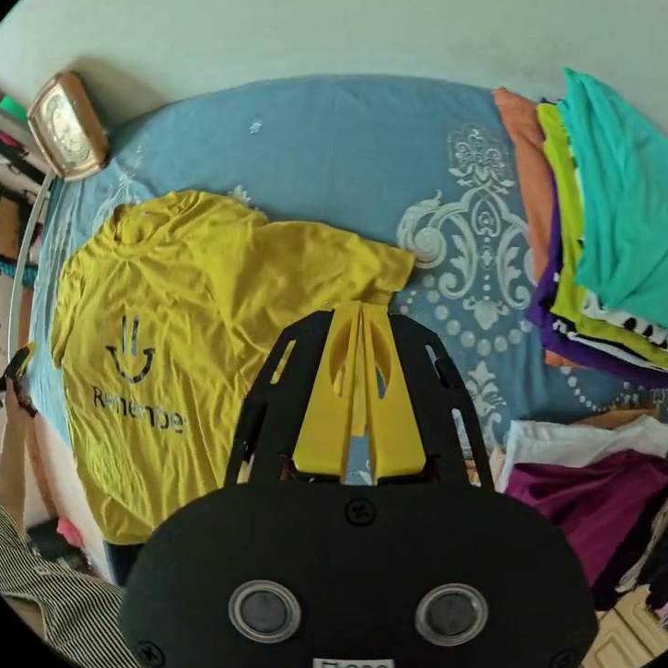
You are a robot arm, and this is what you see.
Please determine whether the spot at pixel (x=402, y=539) is closer to the camera than the spot at pixel (x=392, y=116). (yes/no)
Yes
Now find how far the spot at pixel (x=208, y=324) is from the spot at pixel (x=392, y=116). Measure in inches.
17.2
How far from the camera would you say the spot at pixel (x=525, y=127) is? Measure in inches.
9.2
What is the distance between the camera and the spot at pixel (x=142, y=324)? Measure in inches.
15.8
Using depth, how far is the spot at pixel (x=402, y=539) from the spot at pixel (x=218, y=243)? Measure in inches.
16.2
does the spot at pixel (x=208, y=324) sit further than 32 inches away from the lens
(yes/no)
No
Find the distance between the spot at pixel (x=460, y=351) and the camera. Measure in inches.
11.7
What distance separates the spot at pixel (x=218, y=243) from the camera? Measure in inches.
14.2
